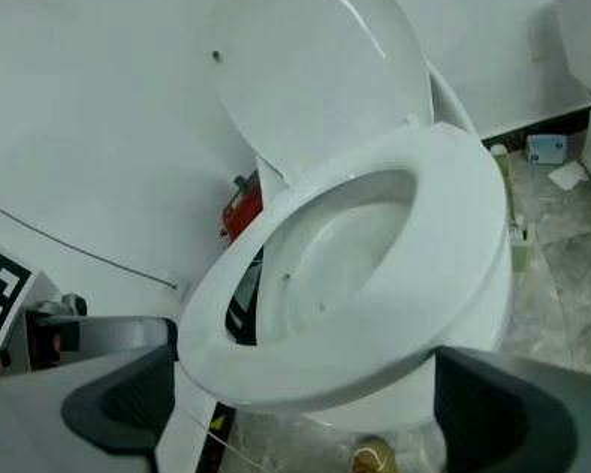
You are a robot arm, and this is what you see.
Query: If you measured straight from pixel (332, 78) to pixel (103, 295) with a ruler, what would you get?
Result: 794 mm
Query: As seen in the photo, which lies farther from the camera: pixel (282, 107) or pixel (98, 255)?
Result: pixel (98, 255)
Query: Is it pixel (216, 41) or pixel (103, 295) that's farther from the camera?
Result: pixel (103, 295)
